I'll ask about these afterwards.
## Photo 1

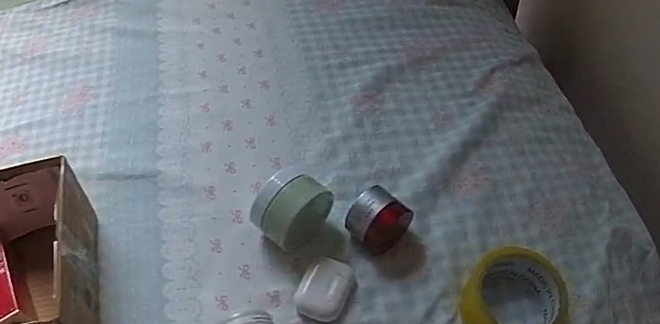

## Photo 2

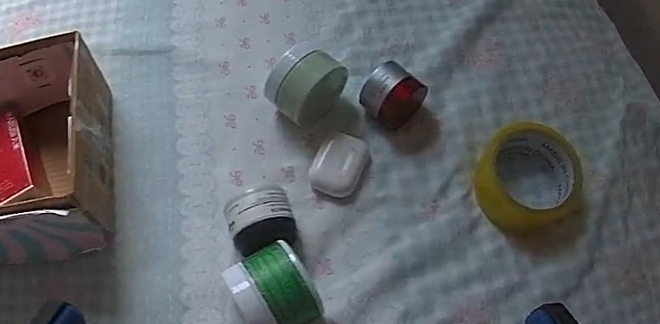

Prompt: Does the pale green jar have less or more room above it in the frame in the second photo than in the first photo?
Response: less

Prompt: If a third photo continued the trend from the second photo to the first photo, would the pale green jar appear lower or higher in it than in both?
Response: lower

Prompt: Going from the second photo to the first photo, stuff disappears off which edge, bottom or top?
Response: bottom

